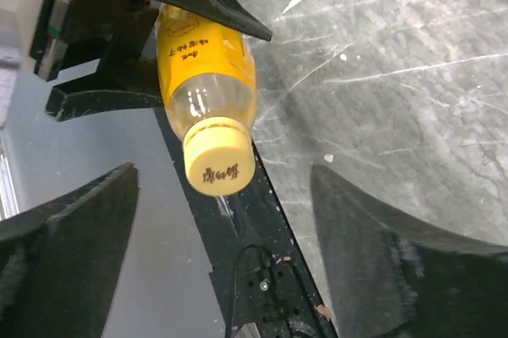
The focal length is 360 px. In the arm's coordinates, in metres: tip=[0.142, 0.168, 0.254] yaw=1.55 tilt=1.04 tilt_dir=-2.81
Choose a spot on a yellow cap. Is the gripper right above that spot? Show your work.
Yellow cap: at (218, 153)
Going straight down, the gripper lands at: (223, 170)
Gap right in the image ≈ 0.002 m
Gap up in the image ≈ 0.008 m
Image right, in the arm's axes = (cos(yaw), sin(yaw)) = (cos(1.55), sin(1.55)) = (0.021, 1.000)
Image up, in the arm's axes = (-sin(yaw), cos(yaw)) = (-1.000, 0.021)
Move = gap right * image right + gap up * image up = 0.002 * (0.021, 1.000) + 0.008 * (-1.000, 0.021) = (-0.008, 0.002) m
Target = tip + move = (0.142, 0.168) + (-0.008, 0.002) = (0.134, 0.170) m
Distance to move = sqrt((-0.008)^2 + 0.002^2) = 0.008 m
Lined up (within 0.02 m)? 0.008 < 0.02, so yes
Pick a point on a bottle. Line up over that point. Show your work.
Bottle: at (206, 67)
Going straight down, the gripper lands at: (223, 170)
Gap right in the image ≈ -0.021 m
Gap up in the image ≈ 0.051 m
Image right, in the arm's axes = (cos(yaw), sin(yaw)) = (cos(1.55), sin(1.55)) = (0.021, 1.000)
Image up, in the arm's axes = (-sin(yaw), cos(yaw)) = (-1.000, 0.021)
Move = gap right * image right + gap up * image up = -0.021 * (0.021, 1.000) + 0.051 * (-1.000, 0.021) = (-0.051, -0.020) m
Target = tip + move = (0.142, 0.168) + (-0.051, -0.020) = (0.091, 0.148) m
Distance to move = sqrt((-0.051)^2 + (-0.020)^2) = 0.055 m
Lined up to begin with (within 0.02 m)? 0.055 >= 0.02, so no
